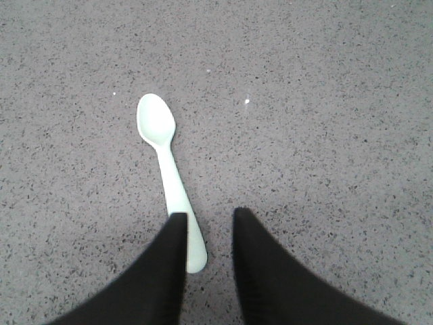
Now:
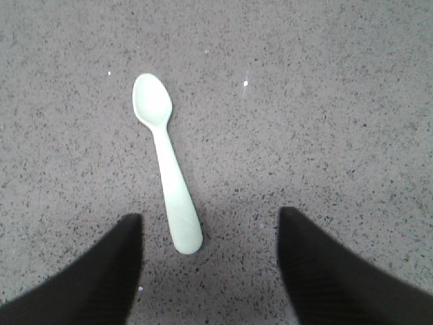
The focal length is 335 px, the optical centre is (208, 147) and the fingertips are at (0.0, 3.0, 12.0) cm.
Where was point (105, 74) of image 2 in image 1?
[110, 94]
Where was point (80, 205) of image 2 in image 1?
[85, 225]
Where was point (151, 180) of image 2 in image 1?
[155, 198]
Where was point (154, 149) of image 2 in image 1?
[158, 168]
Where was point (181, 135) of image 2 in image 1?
[185, 153]
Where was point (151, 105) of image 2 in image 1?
[155, 124]
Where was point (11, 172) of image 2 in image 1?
[18, 193]
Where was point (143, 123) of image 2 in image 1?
[148, 142]
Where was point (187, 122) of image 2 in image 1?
[190, 141]
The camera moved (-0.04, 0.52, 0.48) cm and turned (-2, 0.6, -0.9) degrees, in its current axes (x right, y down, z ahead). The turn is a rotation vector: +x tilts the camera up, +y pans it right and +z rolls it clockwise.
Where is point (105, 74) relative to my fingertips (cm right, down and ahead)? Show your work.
In image 1: (110, 94)
Lens distortion: small
Corrected for the turn = (110, 94) rotated by (2, -0.6, 0.9) degrees = (106, 80)
Shift in y = 80 - 74 = 6 px, too small to triangulate
Depth ≈ 32.6 cm
Right of the camera = (x - centre x) × depth / focal length = (105 - 208) × 32.6 / 335 = -10.0 cm
Down from the camera = (y - centre y) × depth / focal length = (74 - 147) × 32.6 / 335 = -7.1 cm
From the fingertips = (right, down, depth) - fingertips = (-10.0, -7.1, 32.6) - (0.0, 3.0, 12.0) = (-10.0, -10.1, 20.6) cm
If I closed now, would that point be between the fingertips? no
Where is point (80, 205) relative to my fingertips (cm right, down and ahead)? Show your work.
In image 1: (85, 225)
Lens distortion: small
Corrected for the turn = (85, 225) rotated by (2, -0.6, 0.9) degrees = (81, 211)
Shift in y = 211 - 205 = 6 px, too small to triangulate
Depth ≈ 26.7 cm
Right of the camera = (x - centre x) × depth / focal length = (80 - 208) × 26.7 / 335 = -10.2 cm
Down from the camera = (y - centre y) × depth / focal length = (205 - 147) × 26.7 / 335 = 4.6 cm
From the fingertips = (right, down, depth) - fingertips = (-10.2, 4.6, 26.7) - (0.0, 3.0, 12.0) = (-10.2, 1.6, 14.7) cm
If I closed now, would that point be between the fingertips? no
